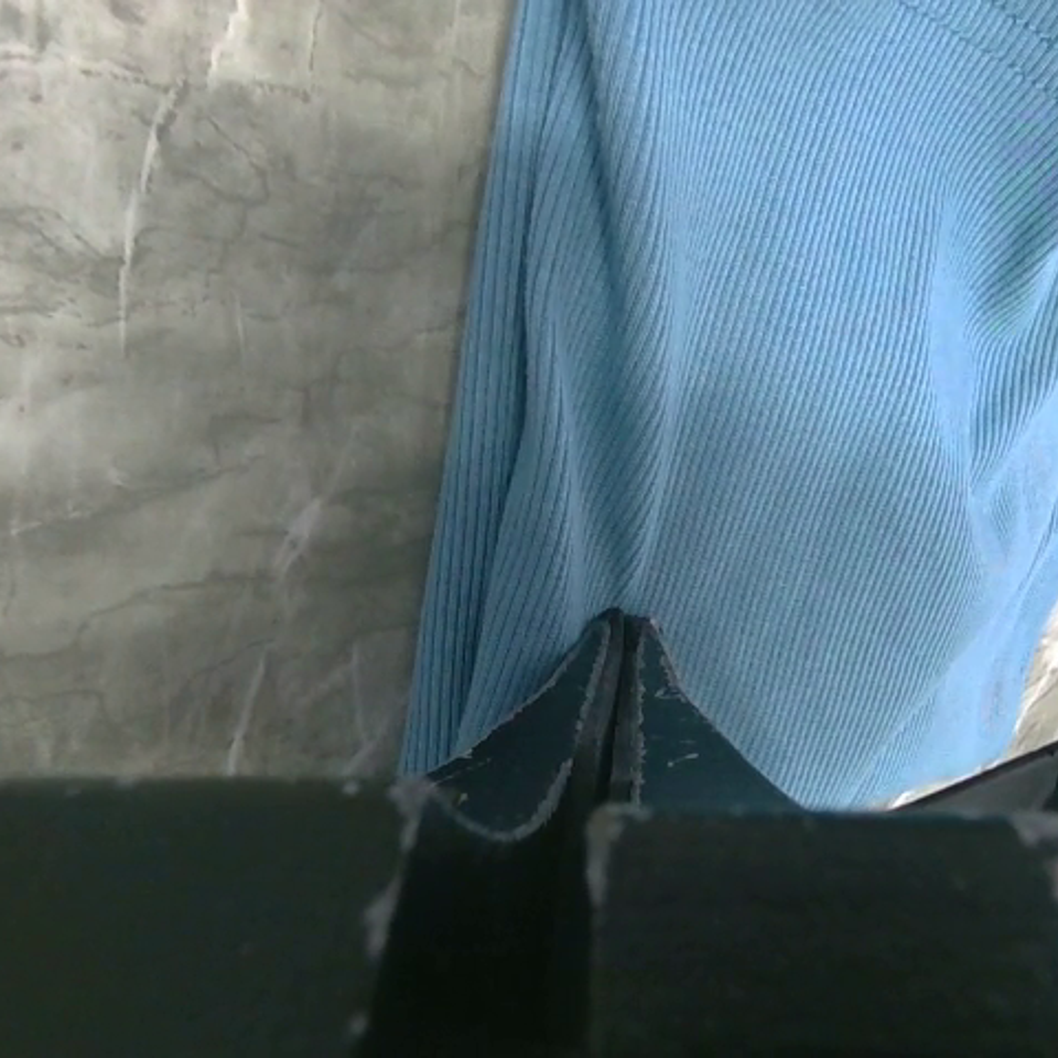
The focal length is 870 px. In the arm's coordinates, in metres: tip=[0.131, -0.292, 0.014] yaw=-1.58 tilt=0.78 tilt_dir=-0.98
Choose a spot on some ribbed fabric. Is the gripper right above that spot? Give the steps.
Ribbed fabric: at (843, 276)
Going straight down, the gripper lands at: (605, 622)
Gap right in the picture ≈ 0.048 m
Gap up in the picture ≈ 0.055 m
Picture right, in the arm's axes = (cos(yaw), sin(yaw)) = (cos(-1.58), sin(-1.58)) = (-0.009, -1.000)
Picture up, in the arm's axes = (-sin(yaw), cos(yaw)) = (1.000, -0.009)
Move = gap right * picture right + gap up * picture up = 0.048 * (-0.009, -1.000) + 0.055 * (1.000, -0.009) = (0.055, -0.048) m
Target = tip + move = (0.131, -0.292) + (0.055, -0.048) = (0.186, -0.340) m
Length of the move = sqrt(0.055^2 + (-0.048)^2) = 0.073 m
Lined up (within 0.02 m)? 0.073 >= 0.02, so no
